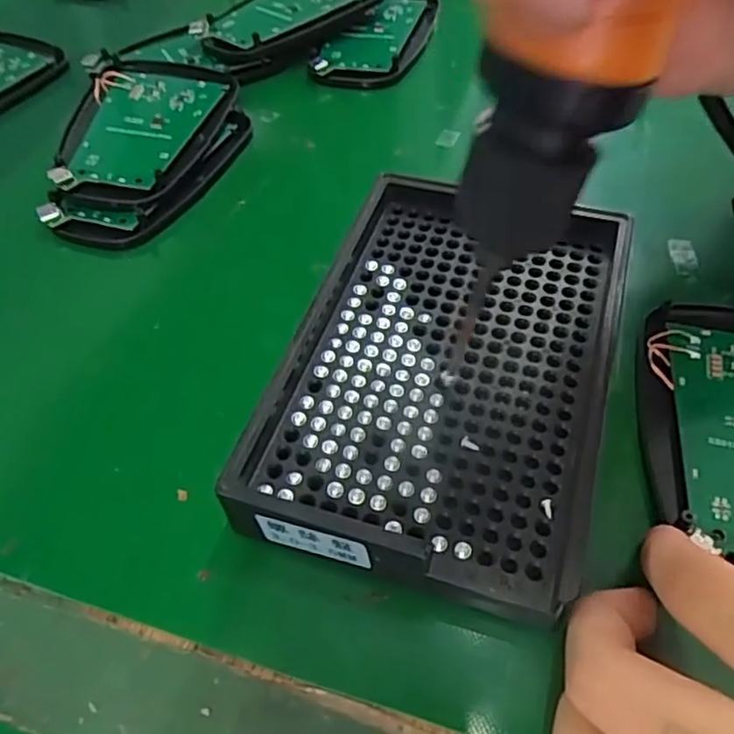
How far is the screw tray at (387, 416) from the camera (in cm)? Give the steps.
Endpoints: (452, 184), (383, 572)
True span ≈ 12.2 cm
Span in the image = √((452 − 383)² + (572 − 184)²) = 394 px
Focal length ≈ 660 px
Depth = focal length × true span / span in the image = 660 × 12.2 / 394 = 20.4 cm
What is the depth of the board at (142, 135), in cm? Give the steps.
Endpoints: (178, 65), (101, 204)
True span ≈ 6.9 cm
Span in the image = √((178 − 101)² + (204 − 65)²) = 159 px
Depth = focal length × true span / span in the image = 660 × 6.9 / 159 = 28.6 cm
